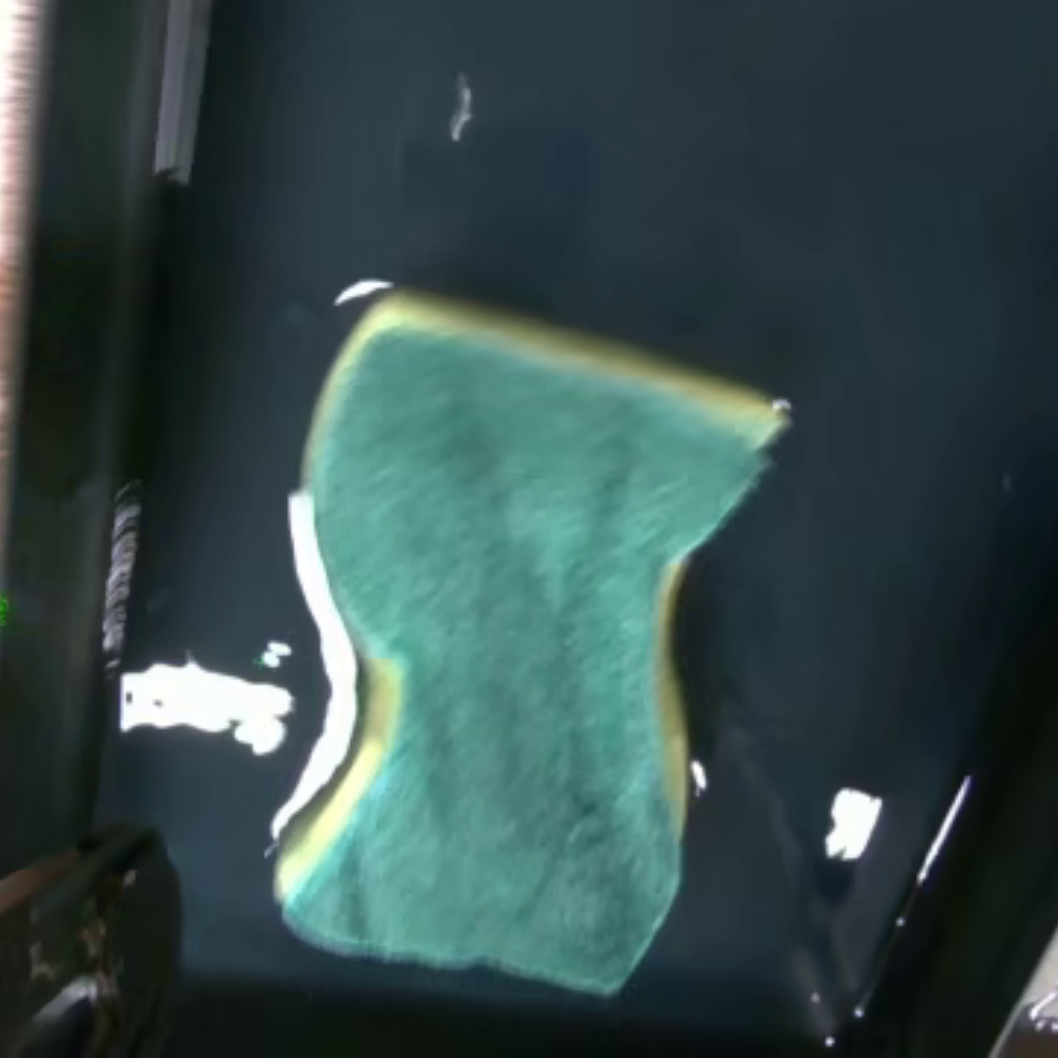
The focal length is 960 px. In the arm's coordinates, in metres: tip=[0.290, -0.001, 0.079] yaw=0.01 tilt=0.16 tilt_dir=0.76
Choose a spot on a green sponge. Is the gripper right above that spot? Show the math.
Green sponge: pixel (527, 465)
Going straight down, the gripper lands at: (591, 618)
Gap right in the picture: about -0.010 m
Gap up in the picture: about 0.025 m
Picture right, in the arm's axes = (cos(yaw), sin(yaw)) = (cos(0.01), sin(0.01)) = (1.000, 0.010)
Picture up, in the arm's axes = (-sin(yaw), cos(yaw)) = (-0.010, 1.000)
Move = gap right * picture right + gap up * picture up = -0.010 * (1.000, 0.010) + 0.025 * (-0.010, 1.000) = (-0.010, 0.025) m
Goal = tip + move = (0.290, -0.001) + (-0.010, 0.025) = (0.280, 0.024) m
Distance to move = sqrt((-0.010)^2 + 0.025^2) = 0.027 m
Lined up (within 0.02 m)? 0.027 >= 0.02, so no
